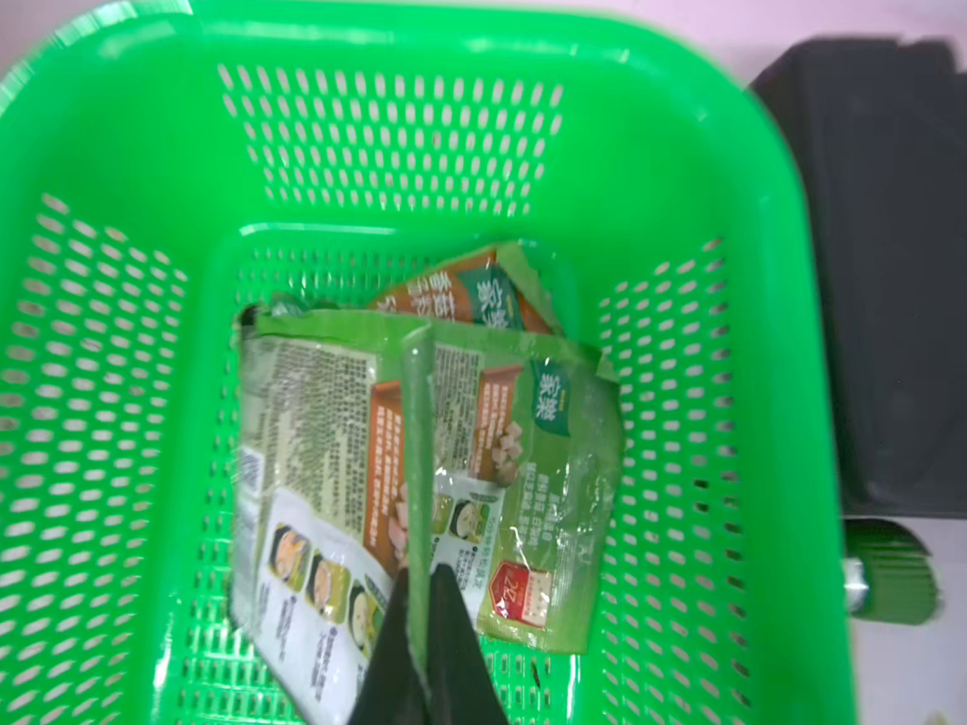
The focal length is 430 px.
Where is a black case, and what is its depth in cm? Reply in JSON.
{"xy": [910, 138], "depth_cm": 17.1}
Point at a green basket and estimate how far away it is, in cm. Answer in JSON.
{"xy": [220, 151], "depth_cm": 18.6}
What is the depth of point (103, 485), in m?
0.177
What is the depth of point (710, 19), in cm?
25.7
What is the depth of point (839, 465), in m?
0.160
